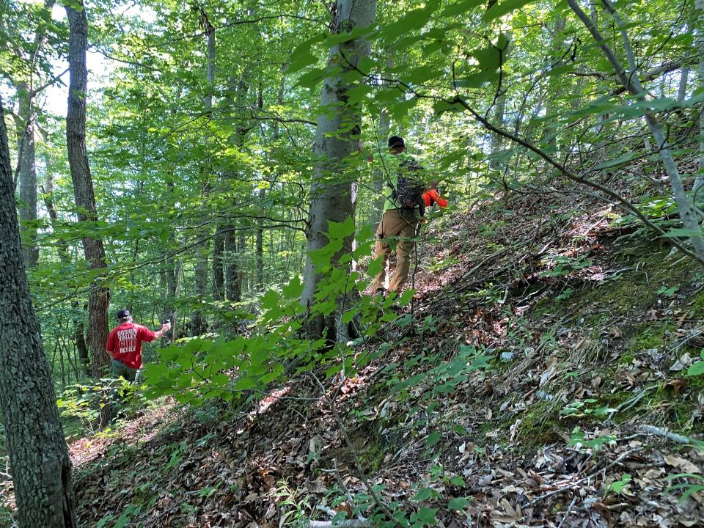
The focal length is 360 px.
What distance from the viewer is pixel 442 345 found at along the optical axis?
3.68 m

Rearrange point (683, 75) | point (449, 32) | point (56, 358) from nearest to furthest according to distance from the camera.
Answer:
point (449, 32) < point (683, 75) < point (56, 358)

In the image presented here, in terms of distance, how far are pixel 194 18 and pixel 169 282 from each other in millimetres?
13390

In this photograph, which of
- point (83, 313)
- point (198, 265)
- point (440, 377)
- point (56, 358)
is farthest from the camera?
point (56, 358)

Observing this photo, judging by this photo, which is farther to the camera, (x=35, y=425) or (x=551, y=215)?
(x=551, y=215)

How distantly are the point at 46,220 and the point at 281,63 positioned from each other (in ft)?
9.65

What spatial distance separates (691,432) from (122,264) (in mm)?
4461

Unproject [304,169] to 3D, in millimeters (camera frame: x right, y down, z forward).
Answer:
(-470, -936, 3594)

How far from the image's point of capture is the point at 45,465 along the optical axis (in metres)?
3.62

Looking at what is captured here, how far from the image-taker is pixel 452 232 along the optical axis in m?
7.08

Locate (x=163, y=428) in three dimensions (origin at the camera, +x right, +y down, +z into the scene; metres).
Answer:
(-2.94, 2.57, 5.65)

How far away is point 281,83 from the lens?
10.9 meters

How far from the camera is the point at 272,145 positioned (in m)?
4.03

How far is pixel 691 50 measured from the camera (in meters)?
2.38

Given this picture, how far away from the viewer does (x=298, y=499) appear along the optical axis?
113 inches

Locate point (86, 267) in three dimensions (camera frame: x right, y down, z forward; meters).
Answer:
(-2.86, 0.04, 3.90)

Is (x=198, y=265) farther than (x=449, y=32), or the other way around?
(x=198, y=265)

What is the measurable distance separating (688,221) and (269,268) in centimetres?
1057

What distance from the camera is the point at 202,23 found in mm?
4812

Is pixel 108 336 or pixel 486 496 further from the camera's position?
pixel 108 336

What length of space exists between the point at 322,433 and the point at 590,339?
2.50 meters

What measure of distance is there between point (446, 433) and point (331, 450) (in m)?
1.12

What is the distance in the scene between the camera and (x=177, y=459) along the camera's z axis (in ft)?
14.3
